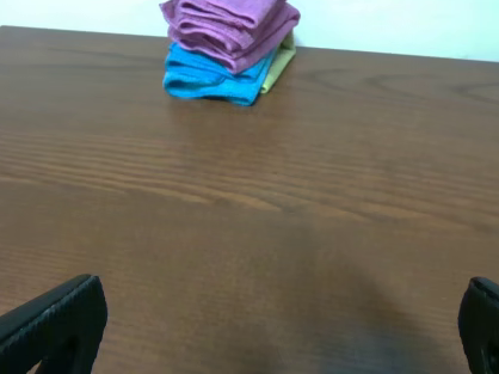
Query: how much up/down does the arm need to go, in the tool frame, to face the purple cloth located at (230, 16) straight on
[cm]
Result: up 2.9 cm
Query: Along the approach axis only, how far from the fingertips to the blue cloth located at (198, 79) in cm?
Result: 37.6 cm
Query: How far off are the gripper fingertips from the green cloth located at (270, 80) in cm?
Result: 42.0 cm
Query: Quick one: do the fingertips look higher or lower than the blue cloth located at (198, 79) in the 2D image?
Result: lower
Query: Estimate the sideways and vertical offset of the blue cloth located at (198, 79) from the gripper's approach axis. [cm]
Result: left 9.5 cm, down 4.3 cm
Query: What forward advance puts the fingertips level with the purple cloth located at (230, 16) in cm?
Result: 35.8 cm
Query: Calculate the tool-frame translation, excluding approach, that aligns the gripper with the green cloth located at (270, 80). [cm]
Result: left 1.2 cm, down 5.5 cm
